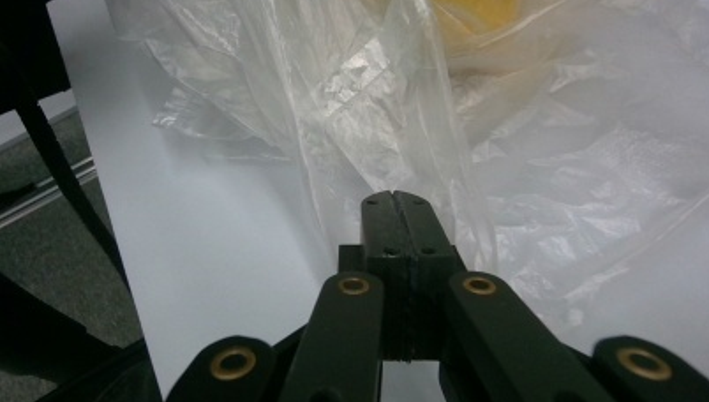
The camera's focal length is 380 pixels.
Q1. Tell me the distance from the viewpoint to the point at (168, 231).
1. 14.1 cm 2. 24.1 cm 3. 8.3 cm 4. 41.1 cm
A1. 1.

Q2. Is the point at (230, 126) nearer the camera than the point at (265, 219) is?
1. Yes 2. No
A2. 2.

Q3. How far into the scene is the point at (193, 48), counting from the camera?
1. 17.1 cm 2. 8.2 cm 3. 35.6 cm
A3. 1.

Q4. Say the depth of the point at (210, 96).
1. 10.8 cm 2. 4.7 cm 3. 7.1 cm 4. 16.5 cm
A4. 4.

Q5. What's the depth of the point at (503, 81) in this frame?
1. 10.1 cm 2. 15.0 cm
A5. 2.

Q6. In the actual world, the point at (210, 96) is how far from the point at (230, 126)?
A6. 1.7 cm

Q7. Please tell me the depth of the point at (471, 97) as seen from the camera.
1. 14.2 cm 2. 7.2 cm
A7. 1.

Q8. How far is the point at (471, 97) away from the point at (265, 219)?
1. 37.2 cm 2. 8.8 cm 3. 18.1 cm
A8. 2.

